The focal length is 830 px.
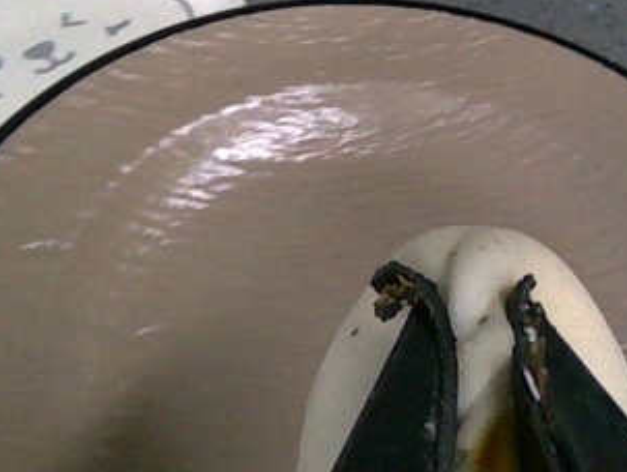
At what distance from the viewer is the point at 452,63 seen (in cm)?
25.0

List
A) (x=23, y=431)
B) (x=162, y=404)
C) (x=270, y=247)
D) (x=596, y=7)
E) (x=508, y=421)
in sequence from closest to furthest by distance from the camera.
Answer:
1. (x=508, y=421)
2. (x=23, y=431)
3. (x=162, y=404)
4. (x=270, y=247)
5. (x=596, y=7)

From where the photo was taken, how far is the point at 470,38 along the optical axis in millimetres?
249

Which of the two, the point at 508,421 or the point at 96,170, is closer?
the point at 508,421

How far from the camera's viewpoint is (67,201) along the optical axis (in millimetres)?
217

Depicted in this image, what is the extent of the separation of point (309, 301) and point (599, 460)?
0.156 meters

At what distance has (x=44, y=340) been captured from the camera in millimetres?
199

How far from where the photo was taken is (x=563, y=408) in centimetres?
7.7

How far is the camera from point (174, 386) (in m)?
0.208

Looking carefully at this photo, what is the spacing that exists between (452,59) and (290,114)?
5.3cm

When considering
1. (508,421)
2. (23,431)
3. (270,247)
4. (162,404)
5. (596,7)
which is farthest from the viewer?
(596,7)

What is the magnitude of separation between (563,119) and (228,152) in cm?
10.0

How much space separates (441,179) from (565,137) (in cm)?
3.9

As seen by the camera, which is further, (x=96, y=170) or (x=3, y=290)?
(x=96, y=170)

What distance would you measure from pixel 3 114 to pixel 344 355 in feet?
0.716

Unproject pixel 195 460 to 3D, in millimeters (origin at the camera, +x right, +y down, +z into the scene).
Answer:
(-26, 51, 198)

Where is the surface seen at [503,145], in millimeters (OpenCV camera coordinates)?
(58, -27, 245)

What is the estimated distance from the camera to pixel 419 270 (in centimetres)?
9.9

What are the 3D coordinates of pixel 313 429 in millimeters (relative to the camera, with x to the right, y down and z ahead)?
(0, 25, 113)

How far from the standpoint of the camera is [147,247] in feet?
0.739

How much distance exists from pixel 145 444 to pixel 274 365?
3.6cm

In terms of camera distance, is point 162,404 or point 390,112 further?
point 390,112

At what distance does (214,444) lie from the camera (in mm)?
201
